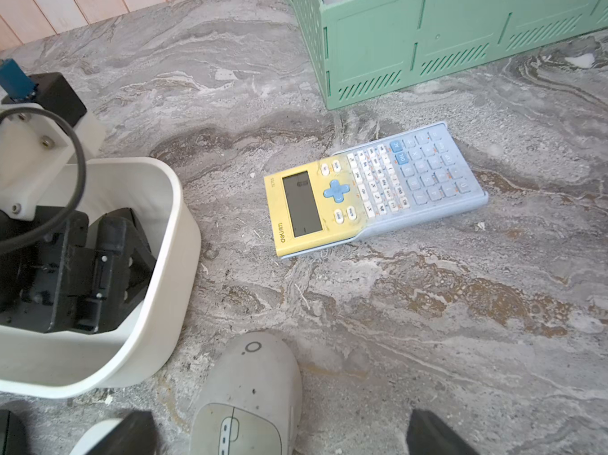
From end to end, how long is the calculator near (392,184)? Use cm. 16.3 cm
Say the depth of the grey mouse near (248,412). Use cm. 17.5 cm
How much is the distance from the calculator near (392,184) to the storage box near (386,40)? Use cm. 12.5 cm
